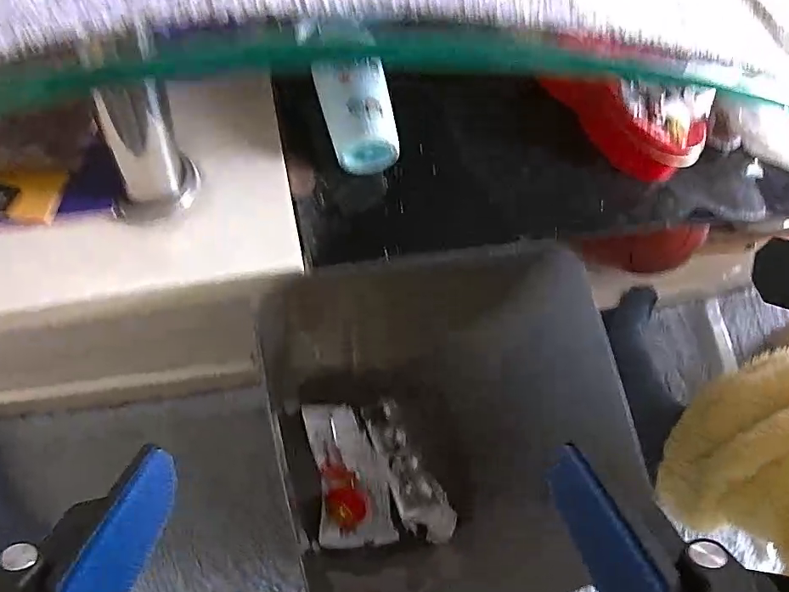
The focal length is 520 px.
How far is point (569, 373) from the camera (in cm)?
27.3
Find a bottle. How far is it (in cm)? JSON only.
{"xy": [356, 118], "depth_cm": 28.8}
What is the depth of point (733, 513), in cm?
32.9
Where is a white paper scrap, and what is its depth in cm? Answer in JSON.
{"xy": [328, 431], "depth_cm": 44.0}
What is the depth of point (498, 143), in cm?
34.9
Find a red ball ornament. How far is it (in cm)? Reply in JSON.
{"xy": [346, 504], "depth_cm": 42.0}
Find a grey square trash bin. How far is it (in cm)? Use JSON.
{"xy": [500, 320], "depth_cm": 27.9}
